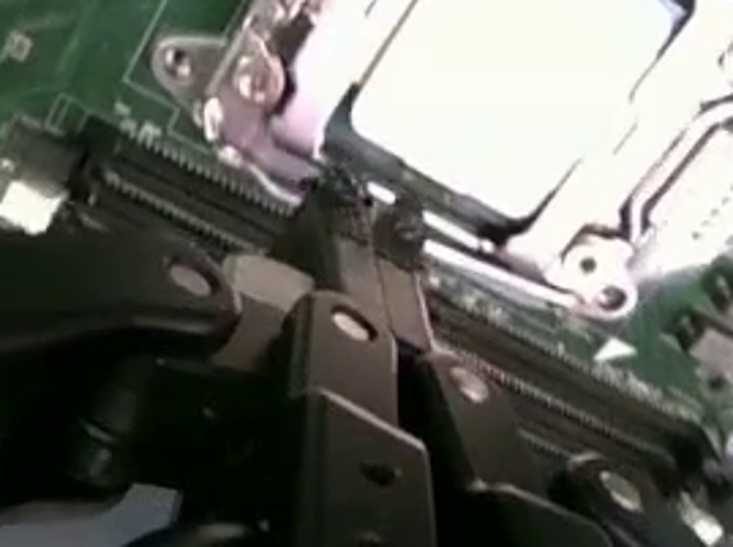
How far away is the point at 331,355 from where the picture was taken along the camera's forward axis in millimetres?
110

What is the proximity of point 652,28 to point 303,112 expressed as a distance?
58mm

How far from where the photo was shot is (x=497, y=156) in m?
0.190

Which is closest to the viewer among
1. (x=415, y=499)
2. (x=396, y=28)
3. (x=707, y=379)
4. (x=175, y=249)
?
(x=415, y=499)

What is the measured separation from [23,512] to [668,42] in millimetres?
132

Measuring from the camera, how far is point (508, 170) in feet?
0.629

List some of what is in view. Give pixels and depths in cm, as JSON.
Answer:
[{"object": "cpu cover", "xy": [271, 1], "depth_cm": 17.7}]

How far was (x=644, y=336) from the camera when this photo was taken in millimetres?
220

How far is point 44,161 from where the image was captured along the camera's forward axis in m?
0.175

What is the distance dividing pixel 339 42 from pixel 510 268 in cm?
5.5

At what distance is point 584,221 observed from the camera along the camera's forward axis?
19.9 centimetres

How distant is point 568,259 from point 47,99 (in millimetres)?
98

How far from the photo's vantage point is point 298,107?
0.602 feet

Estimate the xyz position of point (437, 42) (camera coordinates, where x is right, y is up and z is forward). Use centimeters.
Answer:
(1.1, 3.7, 17.9)

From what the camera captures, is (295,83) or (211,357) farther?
(295,83)

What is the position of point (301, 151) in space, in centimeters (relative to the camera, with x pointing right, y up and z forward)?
(-1.2, 2.1, 18.9)

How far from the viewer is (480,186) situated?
19.2 cm

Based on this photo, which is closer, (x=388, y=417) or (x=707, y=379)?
(x=388, y=417)
